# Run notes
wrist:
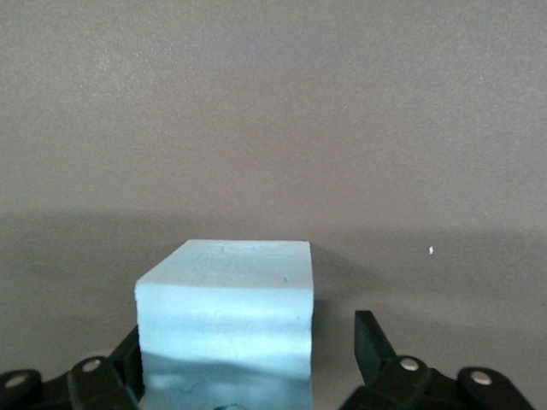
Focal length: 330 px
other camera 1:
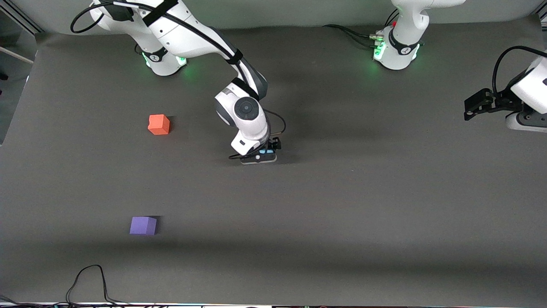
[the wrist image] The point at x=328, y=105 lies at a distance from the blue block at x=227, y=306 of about 3.9 inches.
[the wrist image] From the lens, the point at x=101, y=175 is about 6.3 inches away.
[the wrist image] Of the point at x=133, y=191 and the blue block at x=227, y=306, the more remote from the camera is the point at x=133, y=191.
